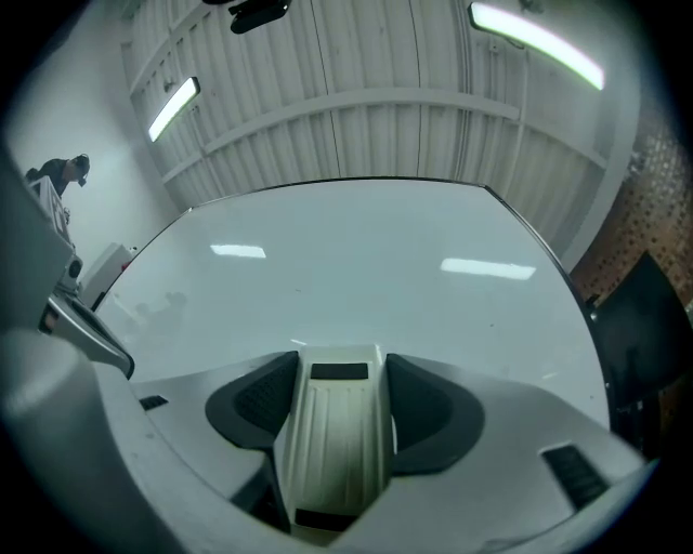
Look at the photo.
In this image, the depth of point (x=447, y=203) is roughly 26.0 centimeters.
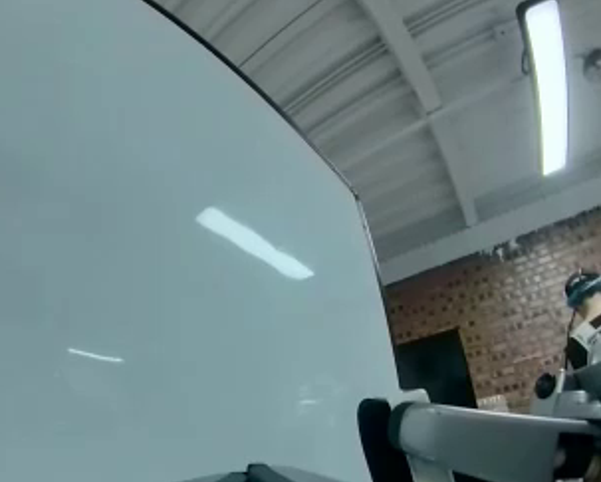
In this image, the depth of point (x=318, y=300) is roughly 32.5 centimeters.
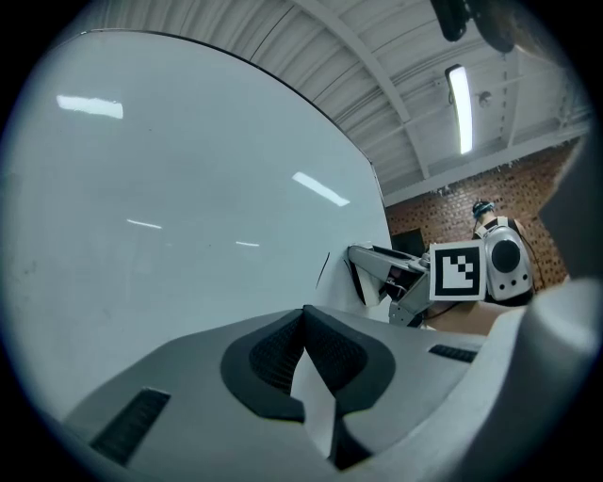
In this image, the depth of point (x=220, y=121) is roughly 13.4 centimeters.
